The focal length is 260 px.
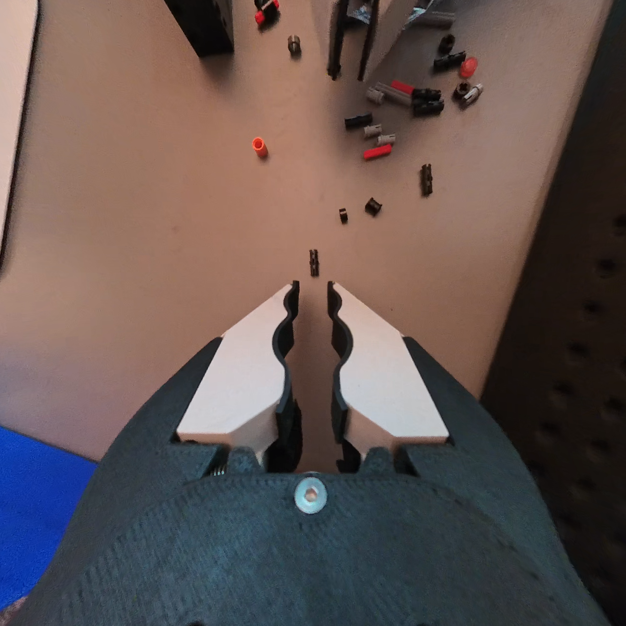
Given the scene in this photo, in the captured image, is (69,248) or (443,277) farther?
(69,248)

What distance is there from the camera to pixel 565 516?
0.136 metres

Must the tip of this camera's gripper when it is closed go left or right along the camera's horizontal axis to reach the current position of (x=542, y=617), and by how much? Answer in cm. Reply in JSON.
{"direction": "right", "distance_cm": 3.2}

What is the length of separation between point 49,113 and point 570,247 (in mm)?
337

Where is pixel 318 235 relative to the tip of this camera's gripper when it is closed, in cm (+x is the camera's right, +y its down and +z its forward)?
(0.3, -3.3, 1.4)

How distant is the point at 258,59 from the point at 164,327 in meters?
0.183

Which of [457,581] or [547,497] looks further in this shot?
[547,497]

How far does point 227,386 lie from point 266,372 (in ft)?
0.040

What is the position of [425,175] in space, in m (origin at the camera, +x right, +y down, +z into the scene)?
(0.065, -0.079, 0.151)

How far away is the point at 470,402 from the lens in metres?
0.071

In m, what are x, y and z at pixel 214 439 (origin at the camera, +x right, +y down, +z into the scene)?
(-0.024, 0.030, 0.063)

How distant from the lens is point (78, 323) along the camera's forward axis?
0.622ft

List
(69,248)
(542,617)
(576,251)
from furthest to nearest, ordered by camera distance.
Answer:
1. (69,248)
2. (576,251)
3. (542,617)

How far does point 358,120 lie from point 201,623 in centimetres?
20.0

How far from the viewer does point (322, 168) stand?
0.163 metres

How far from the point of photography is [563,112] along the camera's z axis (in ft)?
0.474

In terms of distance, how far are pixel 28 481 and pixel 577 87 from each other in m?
0.390

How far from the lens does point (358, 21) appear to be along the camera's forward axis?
0.155 meters

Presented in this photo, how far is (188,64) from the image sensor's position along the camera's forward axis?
170 mm

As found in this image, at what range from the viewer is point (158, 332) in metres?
0.182

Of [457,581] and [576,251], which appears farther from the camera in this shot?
[576,251]

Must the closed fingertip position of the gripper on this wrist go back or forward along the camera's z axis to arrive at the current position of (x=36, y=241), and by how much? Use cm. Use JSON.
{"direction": "forward", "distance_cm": 3.9}

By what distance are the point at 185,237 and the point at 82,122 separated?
10.8 centimetres

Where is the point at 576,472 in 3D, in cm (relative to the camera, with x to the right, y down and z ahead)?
(13.5, 8.2, 13.4)

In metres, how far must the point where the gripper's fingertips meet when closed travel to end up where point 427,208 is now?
0.083

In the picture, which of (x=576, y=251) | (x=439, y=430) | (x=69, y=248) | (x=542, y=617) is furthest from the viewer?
(x=69, y=248)

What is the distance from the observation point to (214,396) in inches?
2.87
